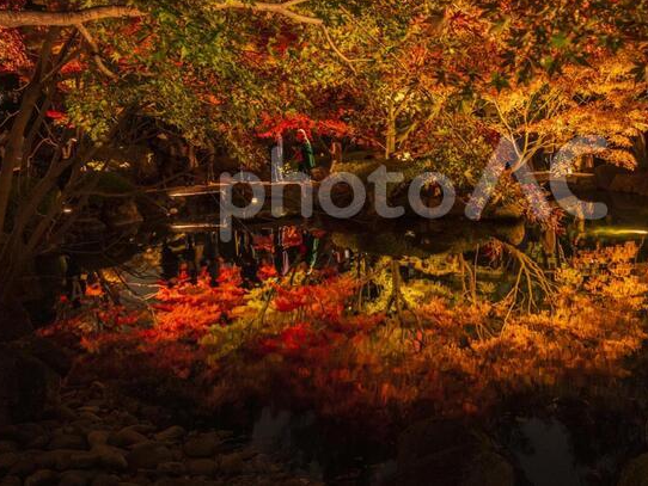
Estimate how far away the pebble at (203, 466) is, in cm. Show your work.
Edge pixels: (188, 466), (218, 466)
Real size ≈ 25.9 cm
Size in the image = 218 − 188 = 30 px
Focal length ≈ 630 px
Distance = focal length × real size ÷ size in the image = 630 × 25.9 ÷ 30 = 543.9 cm
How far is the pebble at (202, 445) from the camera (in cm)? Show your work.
Edge pixels: (183, 447), (221, 442)
Real size ≈ 36.3 cm
Size in the image = √((221 − 183)² + (447 − 442)²) = 38 px
Distance = focal length × real size ÷ size in the image = 630 × 36.3 ÷ 38 = 601.8 cm
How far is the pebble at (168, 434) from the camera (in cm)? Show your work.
Edge pixels: (157, 440), (184, 429)
Real size ≈ 28.7 cm
Size in the image = √((184 − 157)² + (440 − 429)²) = 29 px
Distance = focal length × real size ÷ size in the image = 630 × 28.7 ÷ 29 = 623.5 cm
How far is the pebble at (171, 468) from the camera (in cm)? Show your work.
Edge pixels: (157, 468), (186, 469)
Real size ≈ 25.4 cm
Size in the image = √((186 − 157)² + (469 − 468)²) = 29 px
Distance = focal length × real size ÷ size in the image = 630 × 25.4 ÷ 29 = 551.8 cm
